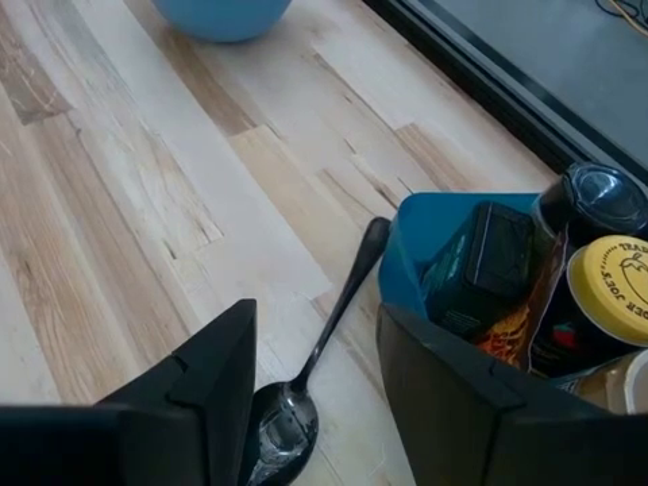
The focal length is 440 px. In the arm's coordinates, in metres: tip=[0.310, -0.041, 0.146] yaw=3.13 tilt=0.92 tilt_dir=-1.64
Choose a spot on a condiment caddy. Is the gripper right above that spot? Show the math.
Condiment caddy: at (521, 290)
Where the gripper would land: (276, 424)
Error right in the image ≈ 0.114 m
Error up in the image ≈ 0.052 m
Image right, in the arm's axes = (cos(yaw), sin(yaw)) = (cos(3.13), sin(3.13)) = (-1.000, 0.012)
Image up, in the arm's axes = (-sin(yaw), cos(yaw)) = (-0.012, -1.000)
Move = error right × image right + error up × image up = 0.114 × (-1.000, 0.012) + 0.052 × (-0.012, -1.000) = (-0.115, -0.051) m
Goal = tip + move = (0.310, -0.041) + (-0.115, -0.051) = (0.195, -0.092) m
Length of the move = √((-0.115)² + (-0.051)²) = 0.126 m
Lined up (within 0.02 m)? 0.126 ≥ 0.02, so no
